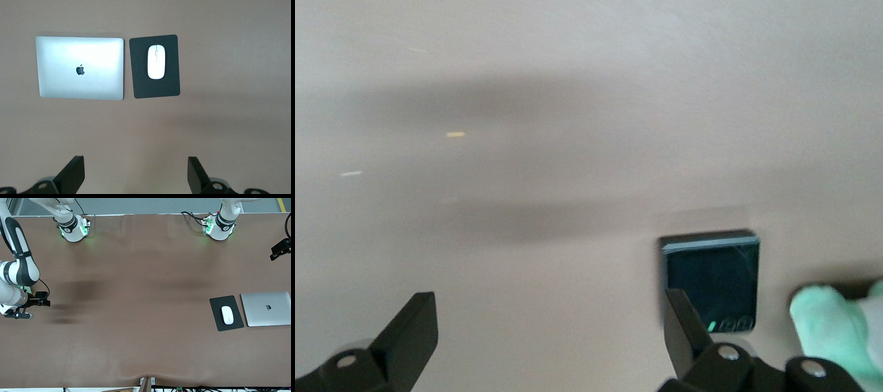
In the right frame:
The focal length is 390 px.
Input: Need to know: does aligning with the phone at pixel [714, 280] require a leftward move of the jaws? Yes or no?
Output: no
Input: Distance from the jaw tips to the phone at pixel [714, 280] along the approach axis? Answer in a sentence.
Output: For the fingertips to be even with the phone at pixel [714, 280], the arm must advance 11.8 cm.
